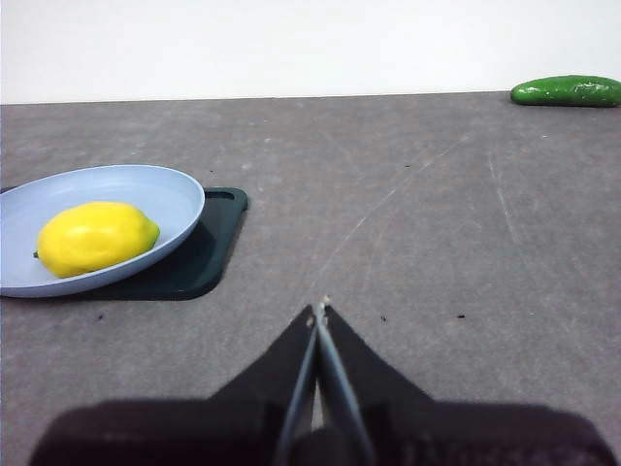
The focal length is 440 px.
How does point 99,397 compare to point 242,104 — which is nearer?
point 99,397

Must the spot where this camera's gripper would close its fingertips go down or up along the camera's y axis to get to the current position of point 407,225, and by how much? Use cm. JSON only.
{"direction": "up", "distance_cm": 3.5}

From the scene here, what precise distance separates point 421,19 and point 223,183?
1.374 feet

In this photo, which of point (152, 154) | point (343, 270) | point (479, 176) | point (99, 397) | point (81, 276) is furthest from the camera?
point (152, 154)

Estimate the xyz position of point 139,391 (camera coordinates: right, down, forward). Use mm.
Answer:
(-103, 92, 254)

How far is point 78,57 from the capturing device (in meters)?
0.698

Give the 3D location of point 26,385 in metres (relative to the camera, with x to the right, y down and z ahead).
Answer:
(-0.172, 0.091, 0.258)

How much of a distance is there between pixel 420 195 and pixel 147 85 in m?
0.520

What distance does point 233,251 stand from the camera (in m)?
0.367

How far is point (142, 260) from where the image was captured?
307 millimetres

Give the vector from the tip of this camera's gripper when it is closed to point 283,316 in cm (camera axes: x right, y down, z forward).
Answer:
(-2.5, 2.9, 17.8)

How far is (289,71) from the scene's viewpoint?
27.87 inches

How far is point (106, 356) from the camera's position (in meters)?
0.276

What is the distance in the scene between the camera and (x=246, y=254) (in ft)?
1.190

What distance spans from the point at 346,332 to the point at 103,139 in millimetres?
589

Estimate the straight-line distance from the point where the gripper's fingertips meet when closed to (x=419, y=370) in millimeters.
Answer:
157

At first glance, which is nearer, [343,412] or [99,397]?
[343,412]

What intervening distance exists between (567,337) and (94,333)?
306 mm

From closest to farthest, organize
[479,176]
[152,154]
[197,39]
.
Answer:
[479,176] → [152,154] → [197,39]

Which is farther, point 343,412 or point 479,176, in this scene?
point 479,176

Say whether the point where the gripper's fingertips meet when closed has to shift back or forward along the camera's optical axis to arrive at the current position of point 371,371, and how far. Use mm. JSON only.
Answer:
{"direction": "back", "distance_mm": 33}

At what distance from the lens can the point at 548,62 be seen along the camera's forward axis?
0.693 metres

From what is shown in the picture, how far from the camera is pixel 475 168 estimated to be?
19.00 inches

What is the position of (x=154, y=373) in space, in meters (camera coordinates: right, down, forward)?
(-0.098, 0.085, 0.264)

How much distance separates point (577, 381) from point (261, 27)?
0.627 m

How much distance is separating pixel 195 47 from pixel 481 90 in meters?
0.465

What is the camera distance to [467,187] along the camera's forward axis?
0.446 meters
